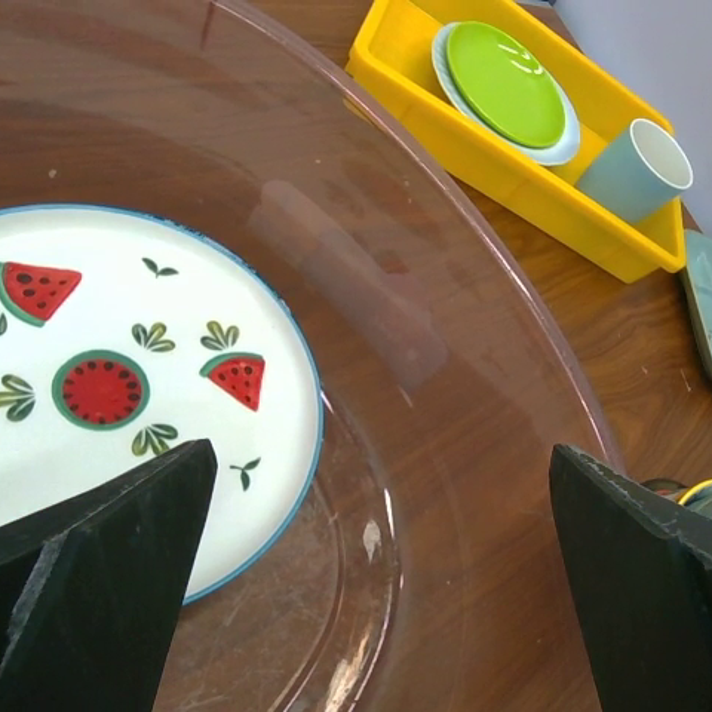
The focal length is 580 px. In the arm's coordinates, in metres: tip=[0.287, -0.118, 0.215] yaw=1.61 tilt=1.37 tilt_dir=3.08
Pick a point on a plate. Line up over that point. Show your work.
Plate: pixel (103, 340)
Spot straight below the gripper: (239, 556)
Gap right in the image ≈ -0.080 m
Gap up in the image ≈ 0.096 m
Image right, in the arm's axes = (cos(yaw), sin(yaw)) = (cos(1.61), sin(1.61)) = (-0.039, 0.999)
Image up, in the arm's axes = (-sin(yaw), cos(yaw)) = (-0.999, -0.039)
Move = gap right × image right + gap up × image up = -0.080 × (-0.039, 0.999) + 0.096 × (-0.999, -0.039) = (-0.093, -0.084) m
Goal = tip + move = (0.287, -0.118) + (-0.093, -0.084) = (0.194, -0.202) m
Length of the move = √((-0.093)² + (-0.084)²) = 0.125 m
Lined up already (within 0.02 m)? 0.125 ≥ 0.02, so no
